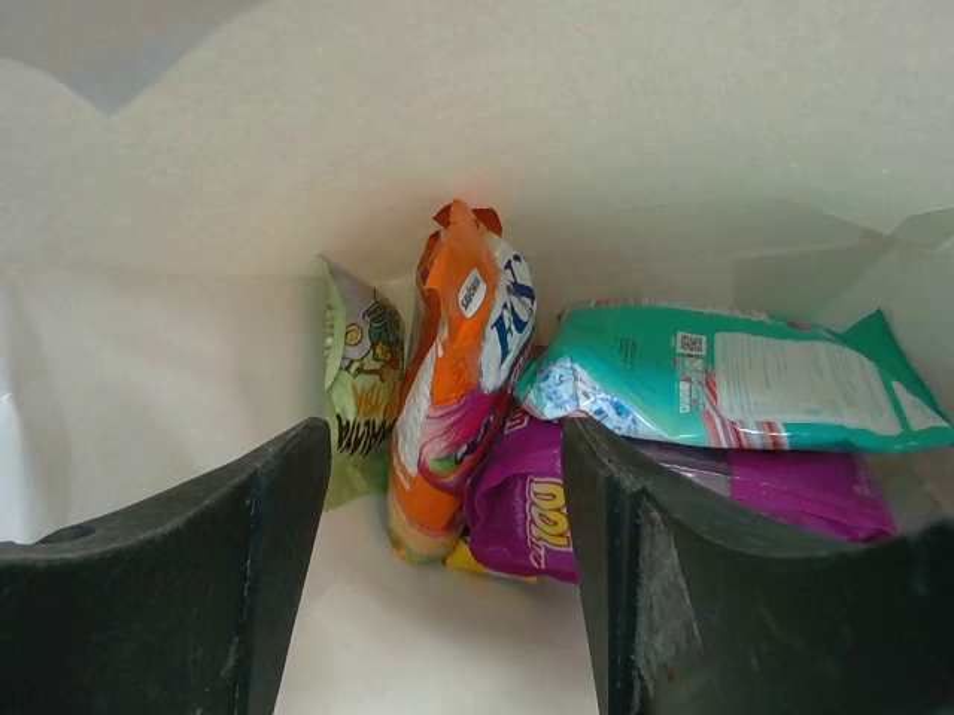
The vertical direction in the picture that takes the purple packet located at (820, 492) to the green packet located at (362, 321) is up.
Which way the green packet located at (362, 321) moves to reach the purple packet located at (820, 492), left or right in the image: right.
